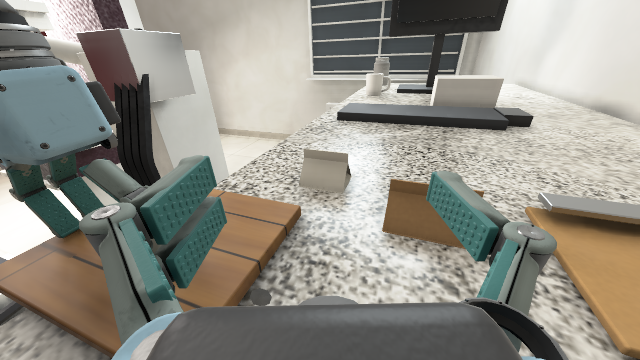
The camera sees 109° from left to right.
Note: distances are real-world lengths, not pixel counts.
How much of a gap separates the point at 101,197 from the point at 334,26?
2.520m

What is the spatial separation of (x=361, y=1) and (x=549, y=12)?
1670 millimetres

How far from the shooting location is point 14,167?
7.47 inches

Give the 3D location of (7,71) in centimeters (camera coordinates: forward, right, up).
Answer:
(13.8, -18.6, 6.5)

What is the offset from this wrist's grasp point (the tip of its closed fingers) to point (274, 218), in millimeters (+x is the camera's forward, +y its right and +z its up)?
(120, -52, -38)

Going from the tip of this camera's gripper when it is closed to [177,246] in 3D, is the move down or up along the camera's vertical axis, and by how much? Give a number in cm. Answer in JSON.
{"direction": "down", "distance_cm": 2.4}

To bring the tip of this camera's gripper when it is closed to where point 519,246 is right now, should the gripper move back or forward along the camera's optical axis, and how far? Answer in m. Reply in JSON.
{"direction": "back", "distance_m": 0.054}

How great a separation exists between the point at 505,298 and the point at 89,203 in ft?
1.168

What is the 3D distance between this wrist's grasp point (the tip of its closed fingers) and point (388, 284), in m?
0.117

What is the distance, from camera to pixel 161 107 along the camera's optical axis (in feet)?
2.559

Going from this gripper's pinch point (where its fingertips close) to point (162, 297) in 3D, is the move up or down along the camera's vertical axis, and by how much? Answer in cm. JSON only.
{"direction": "down", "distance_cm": 2.3}

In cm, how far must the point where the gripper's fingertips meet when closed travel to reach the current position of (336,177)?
19.7

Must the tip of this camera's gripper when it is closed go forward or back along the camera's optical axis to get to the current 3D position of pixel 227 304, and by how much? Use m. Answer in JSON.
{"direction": "forward", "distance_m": 0.035}

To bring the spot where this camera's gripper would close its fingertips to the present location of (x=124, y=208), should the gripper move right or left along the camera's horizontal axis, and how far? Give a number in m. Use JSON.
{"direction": "left", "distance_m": 0.069}

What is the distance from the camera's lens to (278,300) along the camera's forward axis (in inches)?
7.23

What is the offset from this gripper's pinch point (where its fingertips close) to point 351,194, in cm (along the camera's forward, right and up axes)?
(18.7, 4.2, -1.5)

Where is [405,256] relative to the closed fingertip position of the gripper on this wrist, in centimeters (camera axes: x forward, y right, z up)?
(8.7, 8.0, -6.8)

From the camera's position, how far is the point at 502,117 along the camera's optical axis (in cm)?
56.5

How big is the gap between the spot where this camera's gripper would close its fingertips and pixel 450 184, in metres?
0.065

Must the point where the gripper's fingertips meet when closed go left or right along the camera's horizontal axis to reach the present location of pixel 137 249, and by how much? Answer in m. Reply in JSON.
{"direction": "left", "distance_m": 0.052}
